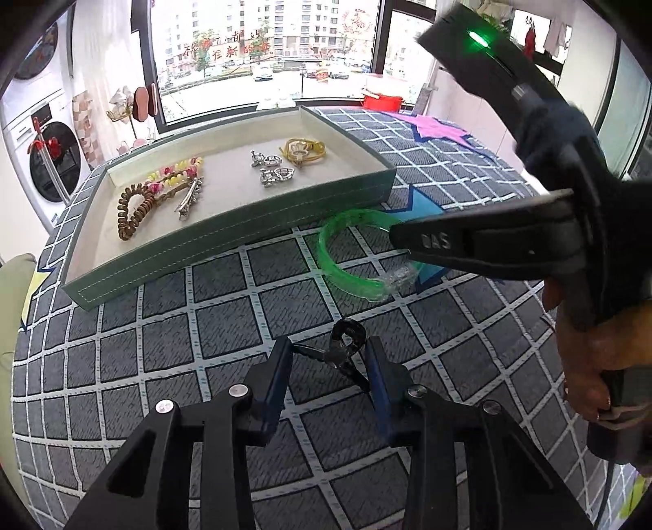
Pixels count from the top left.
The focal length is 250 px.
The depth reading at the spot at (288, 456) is 101 millimeters.
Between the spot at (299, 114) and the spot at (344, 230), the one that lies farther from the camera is the spot at (299, 114).
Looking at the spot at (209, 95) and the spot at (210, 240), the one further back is the spot at (209, 95).
